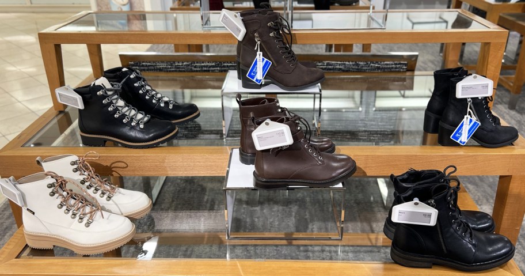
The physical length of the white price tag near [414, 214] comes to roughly 0.10 metres.
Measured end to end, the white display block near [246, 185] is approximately 0.32 metres.
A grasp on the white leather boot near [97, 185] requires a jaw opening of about 0.12 metres.
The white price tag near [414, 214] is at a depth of 1.40 metres.
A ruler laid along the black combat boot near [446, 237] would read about 0.27 metres.
